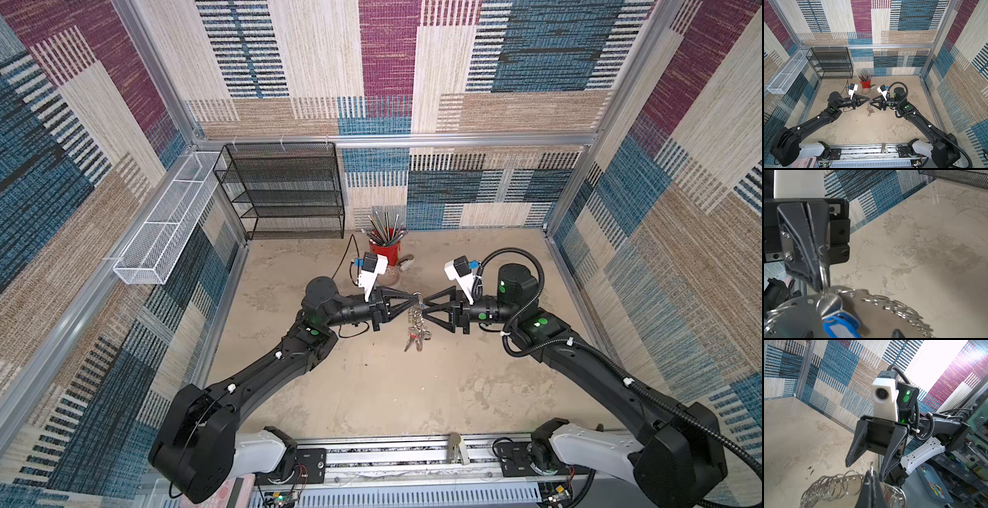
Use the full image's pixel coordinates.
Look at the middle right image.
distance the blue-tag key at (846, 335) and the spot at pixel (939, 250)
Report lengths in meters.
0.441m.
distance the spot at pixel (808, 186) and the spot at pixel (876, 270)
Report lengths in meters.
0.394m.
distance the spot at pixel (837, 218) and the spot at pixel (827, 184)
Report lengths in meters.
0.548m.
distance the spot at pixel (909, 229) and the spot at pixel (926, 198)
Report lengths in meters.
0.181m.
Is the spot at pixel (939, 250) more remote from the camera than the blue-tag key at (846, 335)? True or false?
True.
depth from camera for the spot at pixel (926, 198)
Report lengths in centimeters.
69.6cm.
